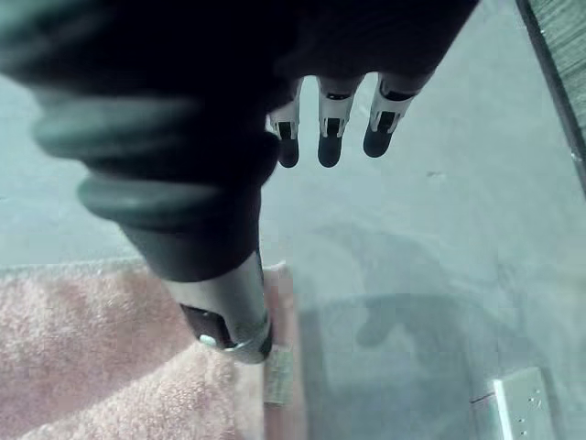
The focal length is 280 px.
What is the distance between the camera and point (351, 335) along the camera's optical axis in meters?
0.268

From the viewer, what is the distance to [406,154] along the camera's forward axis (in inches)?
14.98

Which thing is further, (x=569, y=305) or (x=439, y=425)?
(x=569, y=305)

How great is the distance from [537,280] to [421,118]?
30.5 cm

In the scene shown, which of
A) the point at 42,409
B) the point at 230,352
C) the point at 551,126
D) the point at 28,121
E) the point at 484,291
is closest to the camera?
the point at 230,352

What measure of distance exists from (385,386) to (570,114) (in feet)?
2.272

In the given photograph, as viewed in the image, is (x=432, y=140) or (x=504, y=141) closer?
(x=432, y=140)

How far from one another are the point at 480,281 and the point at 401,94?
1.141 feet

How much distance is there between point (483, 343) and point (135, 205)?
1.371ft

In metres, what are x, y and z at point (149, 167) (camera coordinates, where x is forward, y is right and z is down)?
(0.049, -0.024, -0.011)

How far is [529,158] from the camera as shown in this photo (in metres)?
0.527

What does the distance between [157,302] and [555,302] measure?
1.845ft

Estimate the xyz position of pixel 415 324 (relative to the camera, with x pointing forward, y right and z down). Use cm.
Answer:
(30.3, 14.2, 10.2)

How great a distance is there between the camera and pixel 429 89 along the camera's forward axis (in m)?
0.454

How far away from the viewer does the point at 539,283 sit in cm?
42.3

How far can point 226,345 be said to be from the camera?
8.5 cm

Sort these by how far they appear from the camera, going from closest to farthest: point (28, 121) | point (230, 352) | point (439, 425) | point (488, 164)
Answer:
point (230, 352), point (28, 121), point (439, 425), point (488, 164)

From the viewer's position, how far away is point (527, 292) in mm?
402

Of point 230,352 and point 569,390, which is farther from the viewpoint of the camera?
point 569,390

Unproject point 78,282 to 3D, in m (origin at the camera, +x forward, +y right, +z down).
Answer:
(0.193, -0.146, 0.037)

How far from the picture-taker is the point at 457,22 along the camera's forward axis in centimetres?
6.5

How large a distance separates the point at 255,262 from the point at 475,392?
0.366 m

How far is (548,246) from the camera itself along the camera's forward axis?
0.462 meters
